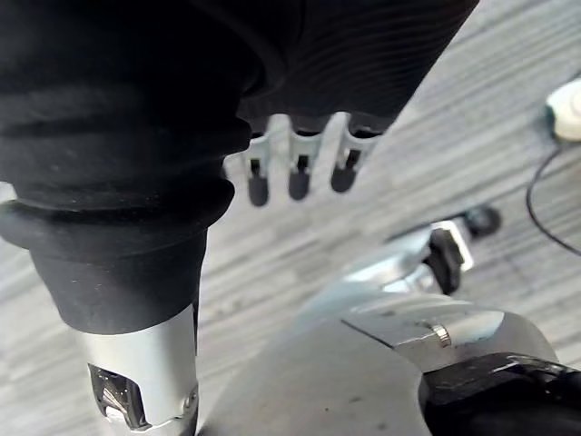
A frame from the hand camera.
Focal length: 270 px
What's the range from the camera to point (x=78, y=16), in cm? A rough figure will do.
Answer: 4 cm
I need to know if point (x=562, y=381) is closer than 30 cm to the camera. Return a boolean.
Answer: true
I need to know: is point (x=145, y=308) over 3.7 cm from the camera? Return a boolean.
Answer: true
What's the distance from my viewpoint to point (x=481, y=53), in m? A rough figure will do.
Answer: 0.54 m
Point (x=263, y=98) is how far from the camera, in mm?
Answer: 88 mm
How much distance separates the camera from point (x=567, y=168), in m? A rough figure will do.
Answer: 0.49 m
